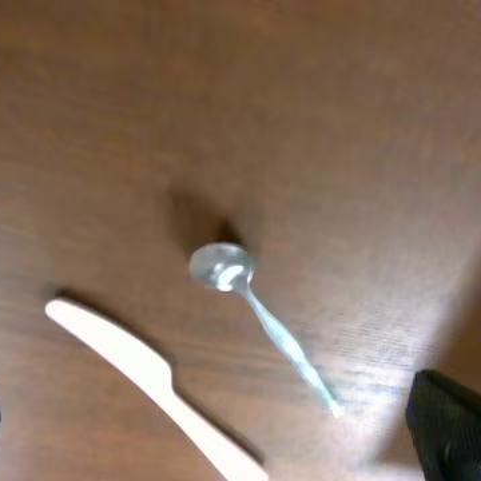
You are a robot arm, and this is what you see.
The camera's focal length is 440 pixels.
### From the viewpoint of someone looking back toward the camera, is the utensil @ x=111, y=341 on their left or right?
Right

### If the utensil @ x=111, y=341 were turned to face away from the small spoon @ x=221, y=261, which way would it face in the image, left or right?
Left

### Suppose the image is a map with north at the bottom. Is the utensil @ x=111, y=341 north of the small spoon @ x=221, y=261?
Yes

